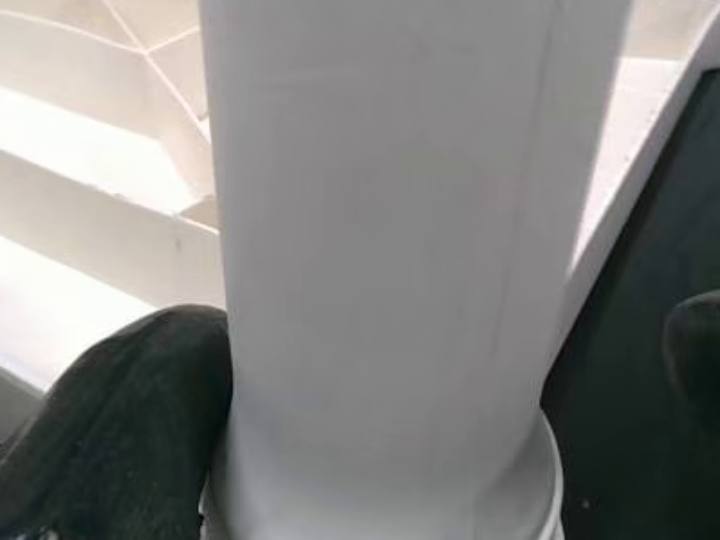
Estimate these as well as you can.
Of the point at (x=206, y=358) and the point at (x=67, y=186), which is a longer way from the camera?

the point at (x=67, y=186)

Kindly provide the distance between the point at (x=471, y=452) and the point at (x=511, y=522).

1.2 cm

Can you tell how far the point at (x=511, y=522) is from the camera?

7.4 cm

